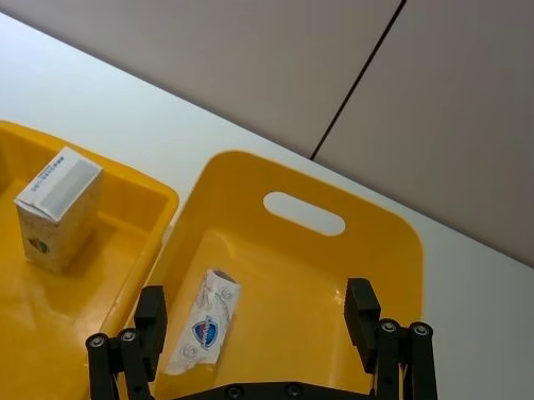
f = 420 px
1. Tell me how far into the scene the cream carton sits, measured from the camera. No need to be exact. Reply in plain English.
From where the picture was taken, the cream carton is about 29 cm away.
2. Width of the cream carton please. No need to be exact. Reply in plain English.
The breadth of the cream carton is about 5 cm.
